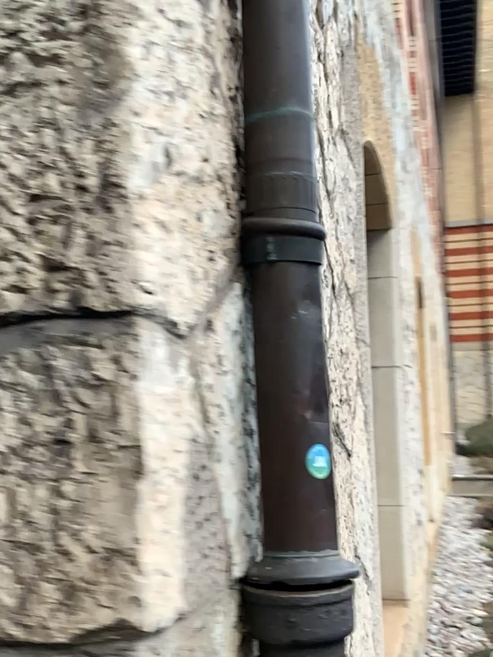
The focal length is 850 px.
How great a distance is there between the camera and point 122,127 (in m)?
0.87

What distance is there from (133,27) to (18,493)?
490mm

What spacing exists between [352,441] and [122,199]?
1.75 meters

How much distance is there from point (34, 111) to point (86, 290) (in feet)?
0.66

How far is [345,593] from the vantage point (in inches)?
41.8

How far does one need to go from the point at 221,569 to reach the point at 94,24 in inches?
25.1

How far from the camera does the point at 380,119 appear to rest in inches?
147

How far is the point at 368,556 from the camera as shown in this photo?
2580 mm

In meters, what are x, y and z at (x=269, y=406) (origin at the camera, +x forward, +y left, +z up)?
(1.13, -0.03, -0.10)

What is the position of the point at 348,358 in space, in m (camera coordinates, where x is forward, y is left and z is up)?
(2.58, -0.31, -0.09)

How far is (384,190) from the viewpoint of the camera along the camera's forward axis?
12.3ft

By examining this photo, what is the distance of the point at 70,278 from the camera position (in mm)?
844

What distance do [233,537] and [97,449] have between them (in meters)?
0.30

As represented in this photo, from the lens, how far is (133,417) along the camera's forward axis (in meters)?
0.83

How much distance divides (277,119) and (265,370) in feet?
1.12

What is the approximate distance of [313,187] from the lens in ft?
3.85

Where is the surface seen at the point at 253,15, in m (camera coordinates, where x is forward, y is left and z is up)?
(1.20, -0.01, 0.44)

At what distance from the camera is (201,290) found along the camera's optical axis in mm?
1024
